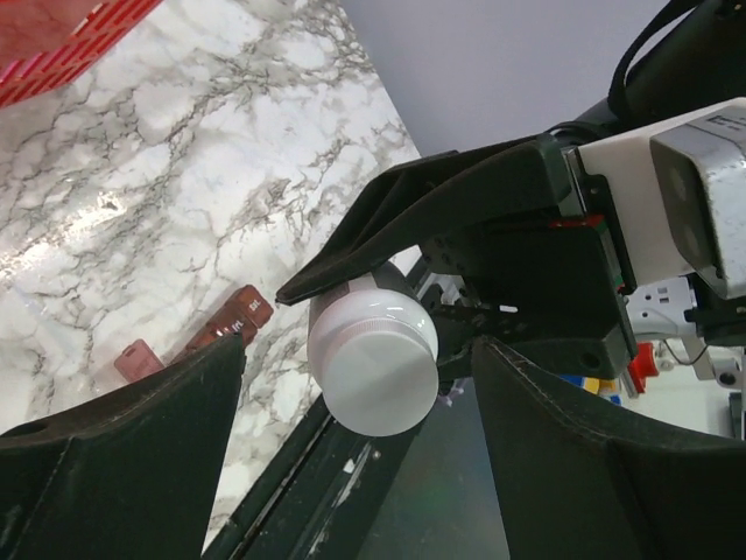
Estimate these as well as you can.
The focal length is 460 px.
Prompt: Where along the depth axis is the white cap near (379, 370), counting from the camera? Measure in mm. Roughly is fine. Digits only.
Response: 150

Prompt: how far is the white cap near (379, 370) off the gripper centerline, left or right? Measure in mm. Roughly is fine.
Response: 7 to the right

Prompt: How far is the white bottle near (371, 333) from my fingertips? Measure in mm. Roughly is fine. Digits only.
Response: 6

